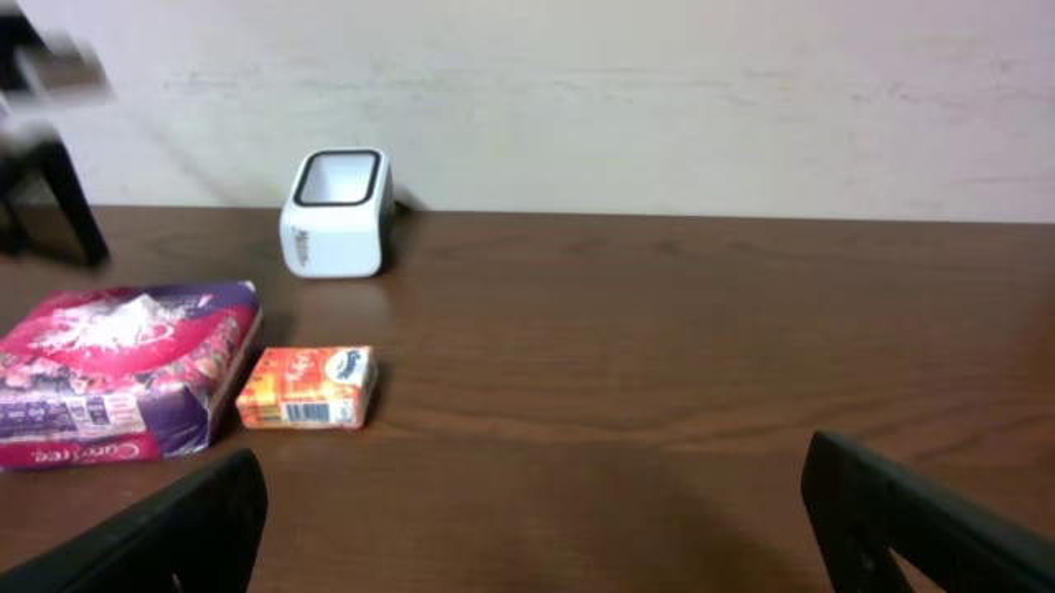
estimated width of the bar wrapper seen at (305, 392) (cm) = 5
